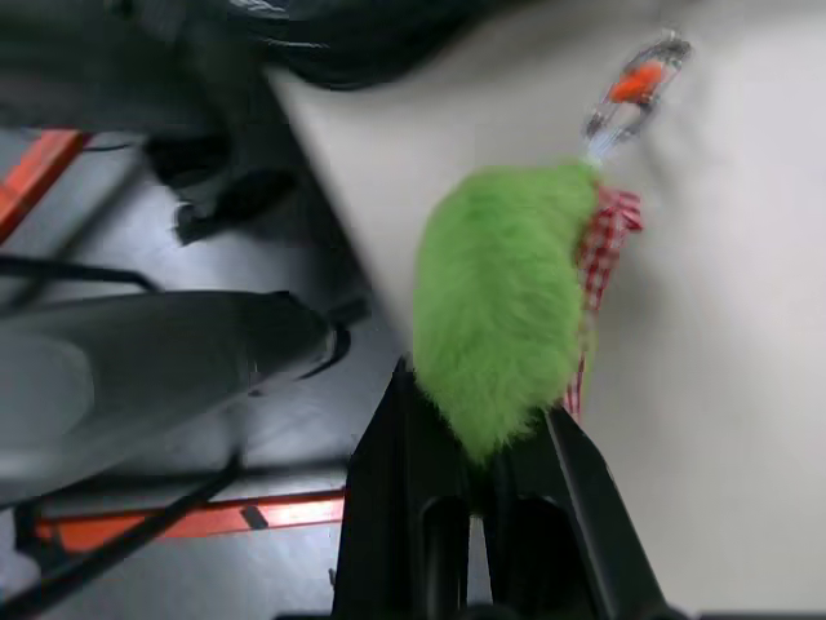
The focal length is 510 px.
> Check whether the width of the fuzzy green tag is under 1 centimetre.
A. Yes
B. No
B. No
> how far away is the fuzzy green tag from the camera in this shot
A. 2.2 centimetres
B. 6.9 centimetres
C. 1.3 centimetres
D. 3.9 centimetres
B. 6.9 centimetres
